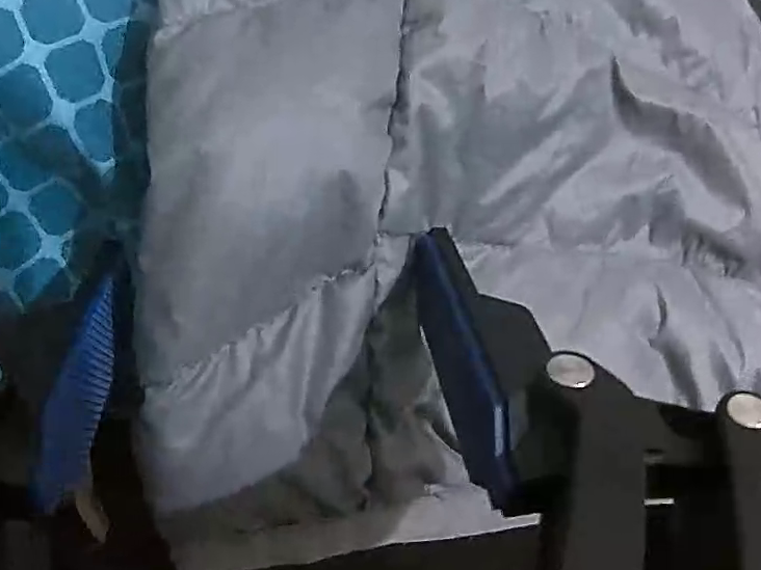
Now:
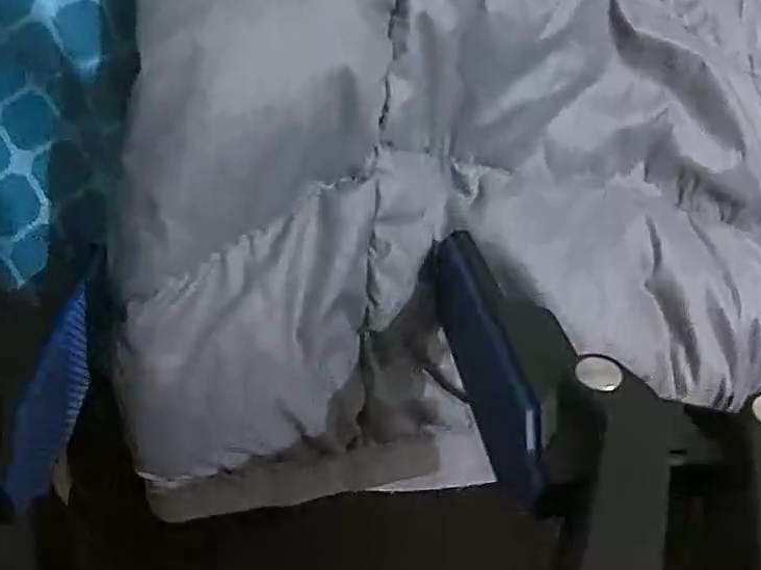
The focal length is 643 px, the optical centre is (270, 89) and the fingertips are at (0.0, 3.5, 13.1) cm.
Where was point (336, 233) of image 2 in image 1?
[339, 321]
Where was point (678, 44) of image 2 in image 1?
[681, 108]
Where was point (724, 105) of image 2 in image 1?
[728, 165]
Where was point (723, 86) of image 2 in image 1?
[726, 147]
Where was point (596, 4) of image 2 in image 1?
[598, 77]
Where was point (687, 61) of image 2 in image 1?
[691, 125]
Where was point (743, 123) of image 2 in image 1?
[748, 180]
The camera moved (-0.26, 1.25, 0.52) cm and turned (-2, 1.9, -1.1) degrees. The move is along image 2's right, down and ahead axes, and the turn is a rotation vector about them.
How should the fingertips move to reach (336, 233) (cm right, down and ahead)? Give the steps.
Match in image 1: (339, 321)
Lens distortion: too large to triangulate
Depth by eye ≈ 10.0 cm
Right of the camera = (x - centre x) × depth / focal length = (336 - 270) × 10.0 / 643 = 1.0 cm
Down from the camera = (y - centre y) × depth / focal length = (233 - 89) × 10.0 / 643 = 2.2 cm
Offset = (right, down, depth) - fingertips = (1.0, 2.2, 10.0) - (0.0, 3.5, 13.1) = (1.0, -1.3, -3.1) cm
If I closed now, would that point be between the fingertips? no
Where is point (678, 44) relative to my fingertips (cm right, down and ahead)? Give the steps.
Match in image 1: (681, 108)
Lens distortion: too large to triangulate
Depth by eye ≈ 13.9 cm
Right of the camera ≈ 10.4 cm
Down from the camera ≈ -1.1 cm
Offset = (right, down, depth) - fingertips = (10.4, -1.1, 13.9) - (0.0, 3.5, 13.1) = (10.4, -4.6, 0.8) cm
If I closed now, would that point be between the fingertips? no
